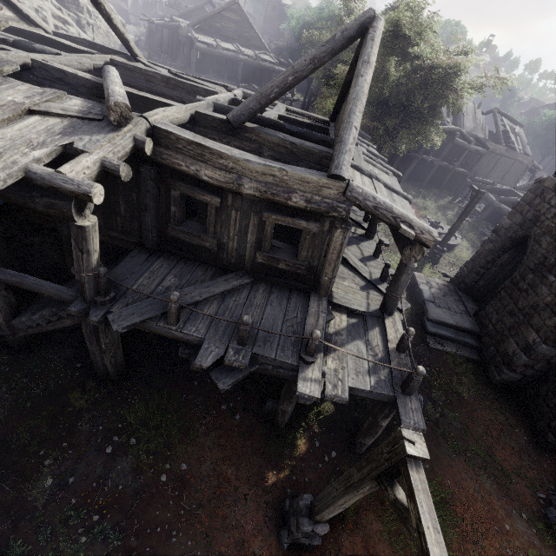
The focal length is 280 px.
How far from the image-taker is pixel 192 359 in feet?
19.6

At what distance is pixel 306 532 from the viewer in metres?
5.32

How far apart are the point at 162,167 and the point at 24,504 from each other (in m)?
7.33

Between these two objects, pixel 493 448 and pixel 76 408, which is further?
pixel 493 448

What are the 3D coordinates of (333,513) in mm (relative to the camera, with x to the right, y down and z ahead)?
(990, 4232, 4988)

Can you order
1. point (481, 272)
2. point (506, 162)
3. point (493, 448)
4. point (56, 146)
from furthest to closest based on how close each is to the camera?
point (506, 162)
point (481, 272)
point (493, 448)
point (56, 146)

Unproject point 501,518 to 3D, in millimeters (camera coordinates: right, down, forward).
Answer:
(5953, 6393, 7398)

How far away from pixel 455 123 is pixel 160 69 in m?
30.3

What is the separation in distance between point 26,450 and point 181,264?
5.11m

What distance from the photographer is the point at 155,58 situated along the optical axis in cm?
2745

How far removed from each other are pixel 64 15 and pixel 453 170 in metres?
36.0

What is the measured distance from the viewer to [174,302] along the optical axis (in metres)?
5.63

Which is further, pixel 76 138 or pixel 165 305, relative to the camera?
pixel 165 305

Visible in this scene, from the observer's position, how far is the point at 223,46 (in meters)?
26.3

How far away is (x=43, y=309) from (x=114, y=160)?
13.7ft

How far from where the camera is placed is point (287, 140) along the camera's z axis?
7.91 m

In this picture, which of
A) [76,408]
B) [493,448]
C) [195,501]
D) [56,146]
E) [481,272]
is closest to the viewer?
[56,146]

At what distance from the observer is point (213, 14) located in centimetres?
2608

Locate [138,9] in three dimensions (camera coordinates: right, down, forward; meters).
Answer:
(-28.32, -54.44, 56.47)

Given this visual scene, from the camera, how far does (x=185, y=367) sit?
27.1 feet

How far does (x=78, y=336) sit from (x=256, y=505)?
653 centimetres

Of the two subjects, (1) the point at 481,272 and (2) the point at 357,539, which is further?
(1) the point at 481,272

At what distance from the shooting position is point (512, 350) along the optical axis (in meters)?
10.5
